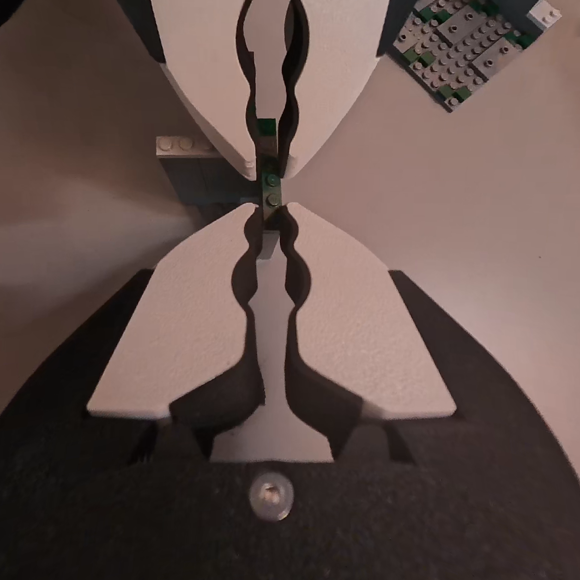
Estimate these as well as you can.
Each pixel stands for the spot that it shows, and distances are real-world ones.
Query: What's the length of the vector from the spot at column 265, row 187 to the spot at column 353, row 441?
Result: 10.4 cm.
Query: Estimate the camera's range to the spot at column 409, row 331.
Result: 8.2 cm.
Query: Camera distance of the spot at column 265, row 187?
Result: 14.2 cm.
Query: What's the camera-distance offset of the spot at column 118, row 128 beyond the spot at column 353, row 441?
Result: 13.6 cm.
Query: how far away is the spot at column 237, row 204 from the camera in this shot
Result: 19.9 cm.
